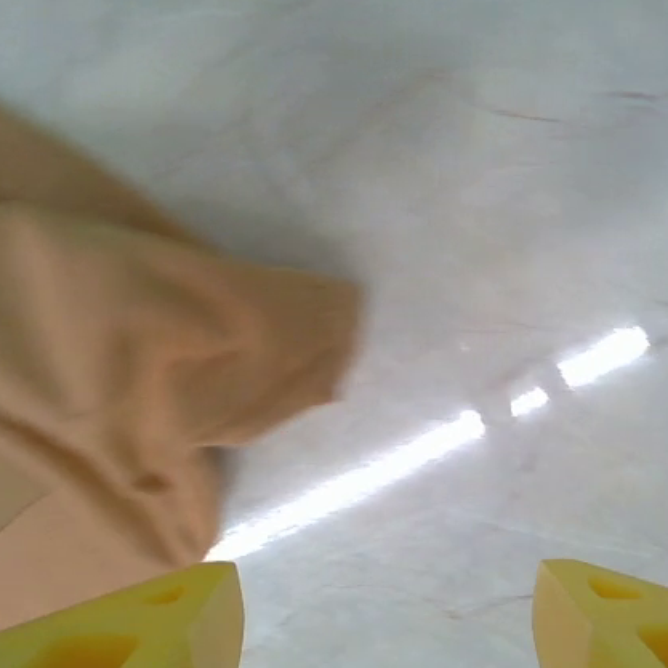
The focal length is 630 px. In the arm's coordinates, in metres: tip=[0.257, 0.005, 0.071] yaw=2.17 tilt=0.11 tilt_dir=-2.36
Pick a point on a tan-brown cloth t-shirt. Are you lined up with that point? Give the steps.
Tan-brown cloth t-shirt: pixel (64, 345)
Spot straight below the gripper: (388, 412)
Error right in the picture ≈ -0.060 m
Error up in the picture ≈ 0.028 m
Picture right, in the arm's axes = (cos(yaw), sin(yaw)) = (cos(2.17), sin(2.17)) = (-0.564, 0.826)
Picture up, in the arm's axes = (-sin(yaw), cos(yaw)) = (-0.826, -0.564)
Move = error right * picture right + error up * picture up = -0.060 * (-0.564, 0.826) + 0.028 * (-0.826, -0.564) = (0.011, -0.065) m
Goal = tip + move = (0.257, 0.005) + (0.011, -0.065) = (0.268, -0.060) m
Distance to move = sqrt(0.011^2 + (-0.065)^2) = 0.066 m
Lined up (within 0.02 m)? 0.066 >= 0.02, so no
